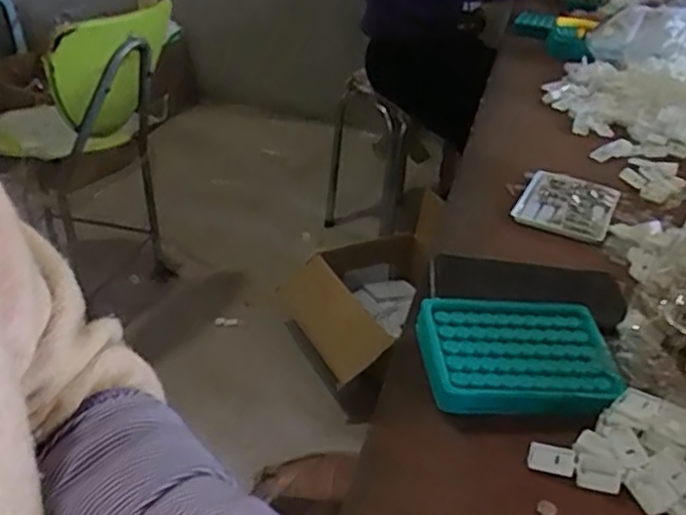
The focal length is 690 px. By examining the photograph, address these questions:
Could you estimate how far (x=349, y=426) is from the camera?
61.63 inches

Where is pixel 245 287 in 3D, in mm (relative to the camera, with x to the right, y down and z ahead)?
(-280, 86, 1976)

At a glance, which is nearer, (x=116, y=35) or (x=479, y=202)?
(x=479, y=202)

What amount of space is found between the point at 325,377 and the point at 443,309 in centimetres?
112.9

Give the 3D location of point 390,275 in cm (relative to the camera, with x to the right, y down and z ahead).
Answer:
(13.3, 4.9, 190.2)

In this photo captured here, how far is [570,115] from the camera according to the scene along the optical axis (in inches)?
43.51

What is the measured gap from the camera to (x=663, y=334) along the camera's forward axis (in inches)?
18.82

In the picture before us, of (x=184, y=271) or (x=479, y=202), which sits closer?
(x=479, y=202)

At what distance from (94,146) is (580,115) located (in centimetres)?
103.9

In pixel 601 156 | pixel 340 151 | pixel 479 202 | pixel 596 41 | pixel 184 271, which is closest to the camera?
pixel 479 202

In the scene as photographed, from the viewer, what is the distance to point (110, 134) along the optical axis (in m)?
1.56

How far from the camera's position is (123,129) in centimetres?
164.5

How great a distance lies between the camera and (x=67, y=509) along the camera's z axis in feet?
0.95

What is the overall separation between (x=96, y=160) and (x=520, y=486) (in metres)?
1.63

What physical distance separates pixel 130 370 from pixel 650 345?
0.34 m

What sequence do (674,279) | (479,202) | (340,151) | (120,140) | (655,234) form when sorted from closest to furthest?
(674,279) < (655,234) < (479,202) < (120,140) < (340,151)

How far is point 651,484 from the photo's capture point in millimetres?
426

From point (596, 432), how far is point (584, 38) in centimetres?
115.1

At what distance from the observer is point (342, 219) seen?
2544mm

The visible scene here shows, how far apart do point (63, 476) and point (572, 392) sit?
0.33m

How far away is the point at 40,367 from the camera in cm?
32.3

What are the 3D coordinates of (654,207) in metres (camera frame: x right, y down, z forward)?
(0.368, -0.059, 0.810)

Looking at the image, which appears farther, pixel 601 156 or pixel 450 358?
pixel 601 156
